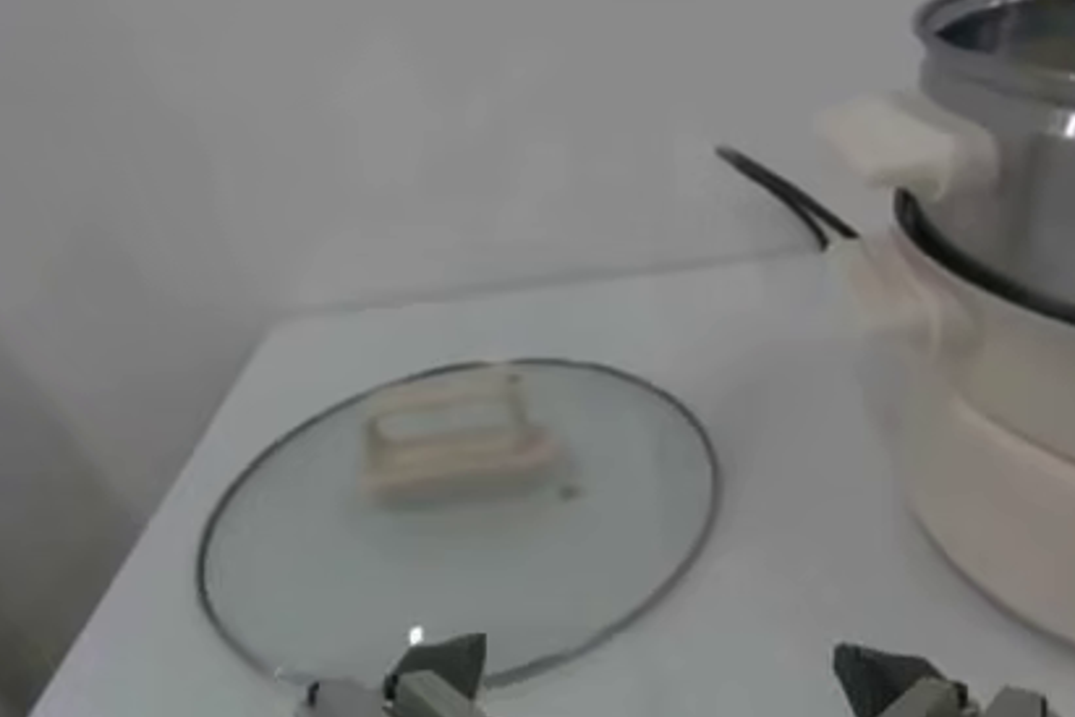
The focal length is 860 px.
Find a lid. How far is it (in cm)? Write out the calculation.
Position in the image: (487, 501)
Opposite edges: (210, 522), (712, 522)
Size in pixels = 712 − 210 = 502 px
Physical size ≈ 27.1 cm
Depth = focal length × physical size / size in pixels = 860 × 27.1 / 502 = 46.4 cm
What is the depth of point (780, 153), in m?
0.618
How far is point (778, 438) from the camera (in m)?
0.468
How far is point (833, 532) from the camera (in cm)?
40.3
